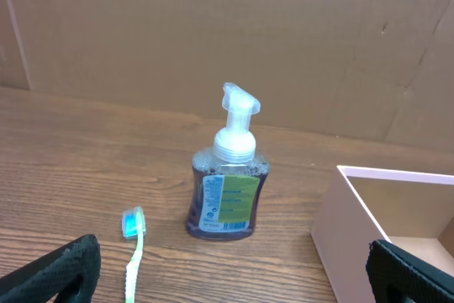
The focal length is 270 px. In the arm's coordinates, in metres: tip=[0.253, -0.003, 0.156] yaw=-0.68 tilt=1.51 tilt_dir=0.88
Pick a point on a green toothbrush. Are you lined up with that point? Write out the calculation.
Green toothbrush: pixel (132, 273)
Spot straight below the gripper: below the picture
Error right in the picture ≈ -0.072 m
Error up in the picture ≈ 0.104 m
Picture right, in the arm's axes = (cos(yaw), sin(yaw)) = (cos(-0.68), sin(-0.68)) = (0.778, -0.629)
Picture up, in the arm's axes = (-sin(yaw), cos(yaw)) = (0.629, 0.778)
Move = error right × picture right + error up × picture up = -0.072 × (0.778, -0.629) + 0.104 × (0.629, 0.778) = (0.009, 0.126) m
New position = tip + move = (0.253, -0.003) + (0.009, 0.126) = (0.262, 0.123) m
Distance to move = √(0.009² + 0.126²) = 0.126 m
Lined up (within 0.02 m)? 0.126 ≥ 0.02, so no
